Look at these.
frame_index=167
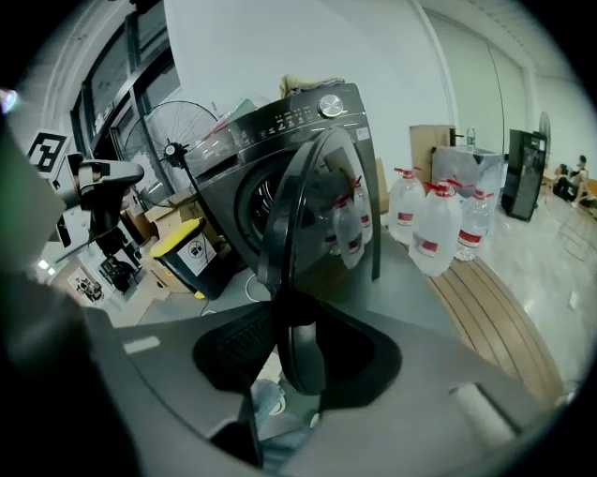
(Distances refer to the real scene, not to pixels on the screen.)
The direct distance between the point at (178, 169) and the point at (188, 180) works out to 7.7 inches.
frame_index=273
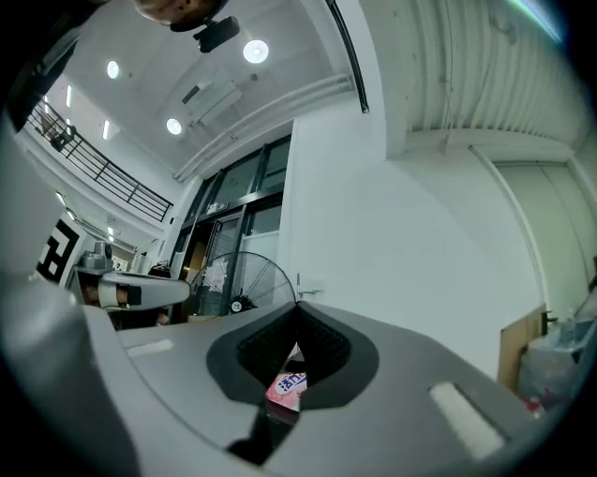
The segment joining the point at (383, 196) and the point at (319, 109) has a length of 103.2 inches.
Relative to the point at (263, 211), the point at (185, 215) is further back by 45.7 inches.
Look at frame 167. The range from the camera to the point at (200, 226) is 33.4 inches.
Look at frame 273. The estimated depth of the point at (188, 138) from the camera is 123.2 inches.
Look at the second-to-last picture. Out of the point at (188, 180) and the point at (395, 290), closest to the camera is the point at (395, 290).
